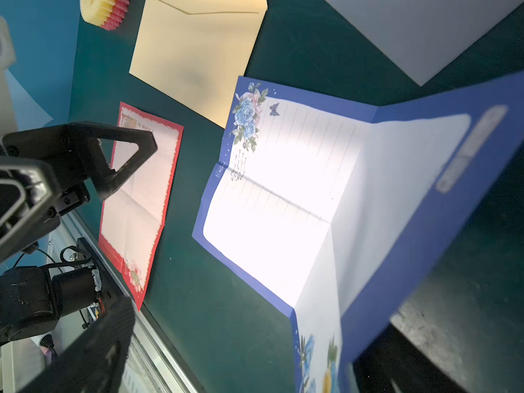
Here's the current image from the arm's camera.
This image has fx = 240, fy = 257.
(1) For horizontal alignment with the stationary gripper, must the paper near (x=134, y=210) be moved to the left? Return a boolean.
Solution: False
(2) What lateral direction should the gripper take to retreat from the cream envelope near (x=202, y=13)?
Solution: Right
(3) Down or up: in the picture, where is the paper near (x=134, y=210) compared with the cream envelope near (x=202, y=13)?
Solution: Down
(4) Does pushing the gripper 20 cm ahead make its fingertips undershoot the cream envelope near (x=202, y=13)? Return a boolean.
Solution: True
